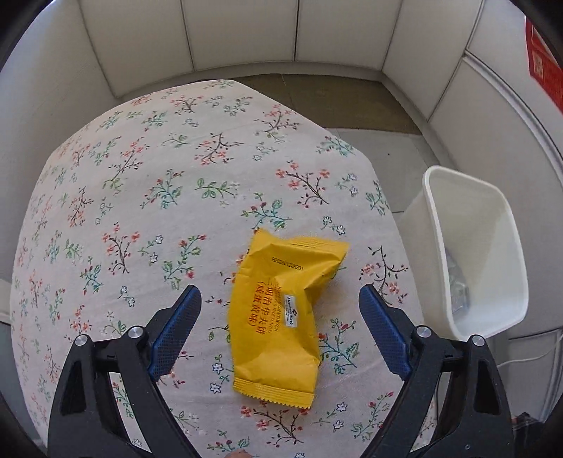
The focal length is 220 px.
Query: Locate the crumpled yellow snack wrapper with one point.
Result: (285, 314)
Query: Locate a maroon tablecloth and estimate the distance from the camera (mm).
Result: Not visible.
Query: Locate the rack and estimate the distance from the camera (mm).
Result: No rack visible.
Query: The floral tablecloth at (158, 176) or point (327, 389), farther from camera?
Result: The floral tablecloth at (158, 176).
